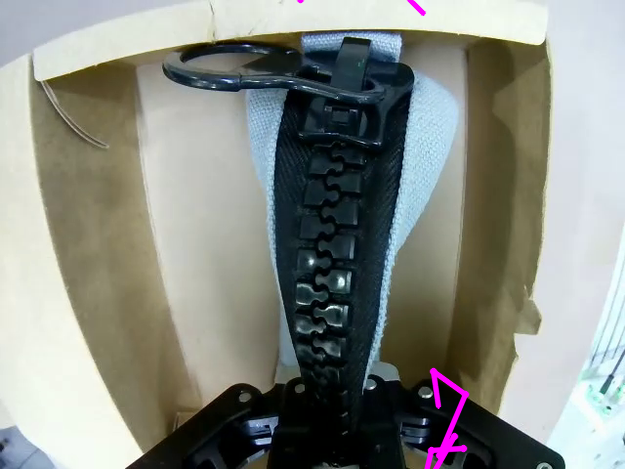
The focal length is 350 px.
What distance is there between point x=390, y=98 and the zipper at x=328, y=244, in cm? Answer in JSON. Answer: {"value_cm": 4.0}
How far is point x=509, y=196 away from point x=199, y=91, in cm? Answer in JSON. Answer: {"value_cm": 15.9}
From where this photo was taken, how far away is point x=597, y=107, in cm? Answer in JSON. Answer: {"value_cm": 16.9}
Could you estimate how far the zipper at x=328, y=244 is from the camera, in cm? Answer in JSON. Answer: {"value_cm": 8.0}
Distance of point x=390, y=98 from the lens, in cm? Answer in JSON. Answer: {"value_cm": 8.3}
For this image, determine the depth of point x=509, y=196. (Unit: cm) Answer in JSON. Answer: {"value_cm": 13.9}
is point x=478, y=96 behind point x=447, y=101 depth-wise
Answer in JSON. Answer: {"value": true}
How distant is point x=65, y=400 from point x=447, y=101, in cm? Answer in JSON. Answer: {"value_cm": 21.3}
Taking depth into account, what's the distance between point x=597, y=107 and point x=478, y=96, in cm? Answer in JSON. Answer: {"value_cm": 10.7}
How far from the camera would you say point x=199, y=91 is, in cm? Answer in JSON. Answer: {"value_cm": 16.7}
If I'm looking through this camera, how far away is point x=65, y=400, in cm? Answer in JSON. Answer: {"value_cm": 13.9}
